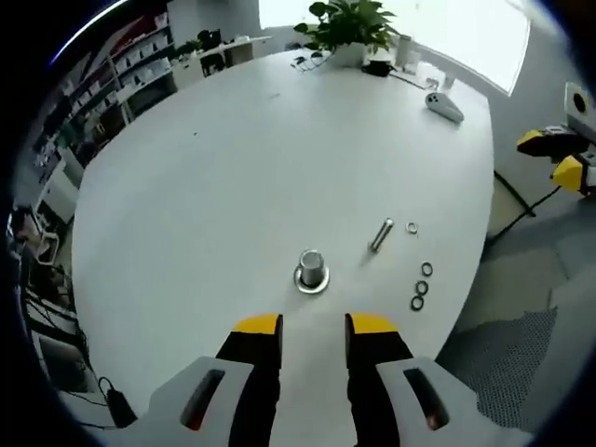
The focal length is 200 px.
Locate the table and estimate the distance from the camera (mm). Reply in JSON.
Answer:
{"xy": [233, 158], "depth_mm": 312}

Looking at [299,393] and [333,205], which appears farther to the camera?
[333,205]

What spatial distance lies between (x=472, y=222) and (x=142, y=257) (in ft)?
1.75

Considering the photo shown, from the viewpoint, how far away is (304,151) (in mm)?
318

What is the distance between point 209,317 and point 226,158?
0.851ft

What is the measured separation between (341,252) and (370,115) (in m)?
0.34

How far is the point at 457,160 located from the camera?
329mm

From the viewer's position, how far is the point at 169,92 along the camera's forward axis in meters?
2.53

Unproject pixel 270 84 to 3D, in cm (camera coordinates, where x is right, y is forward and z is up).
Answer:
(-13.1, 50.2, 46.0)

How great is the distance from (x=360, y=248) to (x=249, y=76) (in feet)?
2.49

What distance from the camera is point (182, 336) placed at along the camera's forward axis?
17.2cm

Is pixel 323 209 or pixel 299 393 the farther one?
pixel 323 209

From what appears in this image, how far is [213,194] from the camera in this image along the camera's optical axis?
10.79 inches

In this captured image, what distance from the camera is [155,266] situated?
0.700ft

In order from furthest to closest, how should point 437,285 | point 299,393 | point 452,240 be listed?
point 452,240 > point 437,285 > point 299,393

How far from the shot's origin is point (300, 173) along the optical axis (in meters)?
0.29

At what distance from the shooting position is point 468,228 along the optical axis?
245 mm

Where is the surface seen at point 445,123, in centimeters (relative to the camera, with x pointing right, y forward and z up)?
(38.9, 41.5, 30.2)
